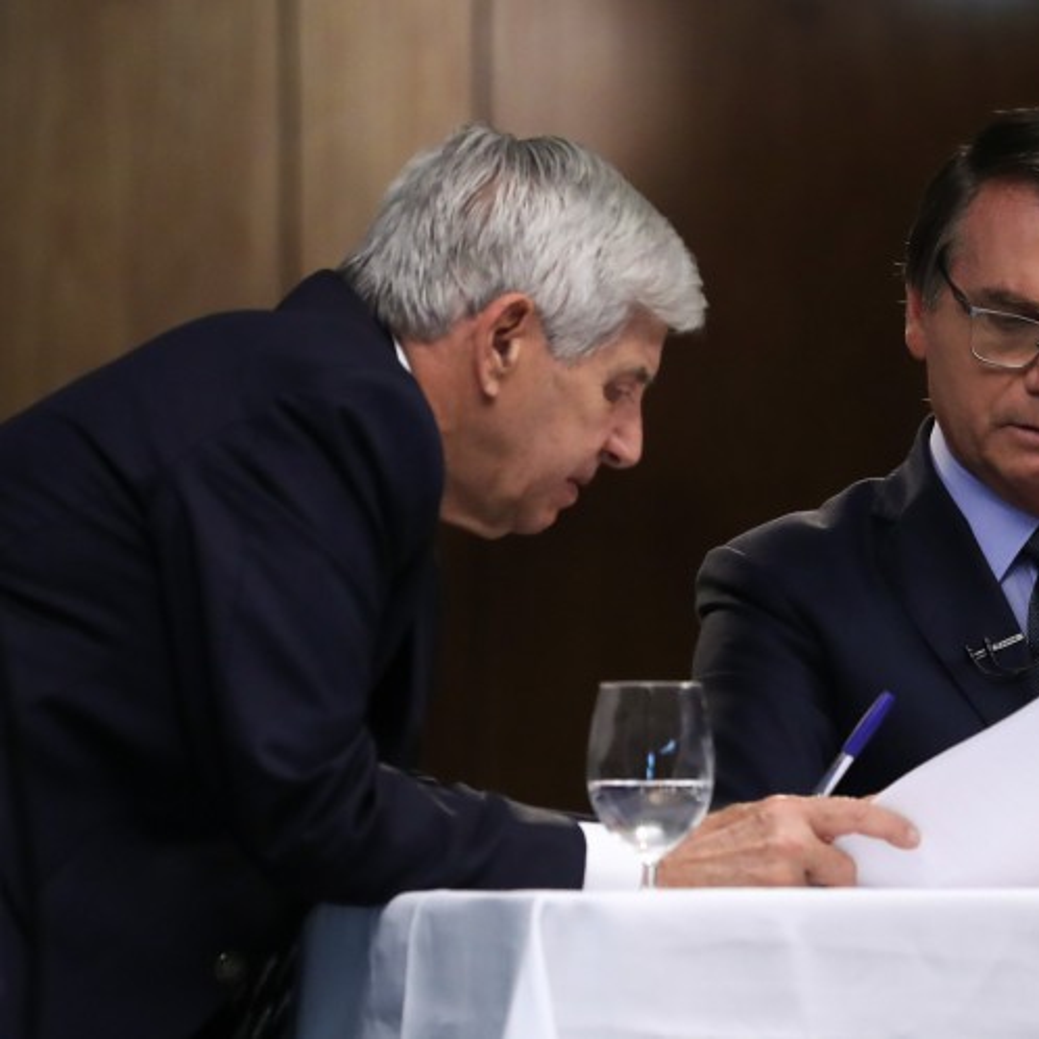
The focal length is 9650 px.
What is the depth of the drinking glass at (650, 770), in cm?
544.0
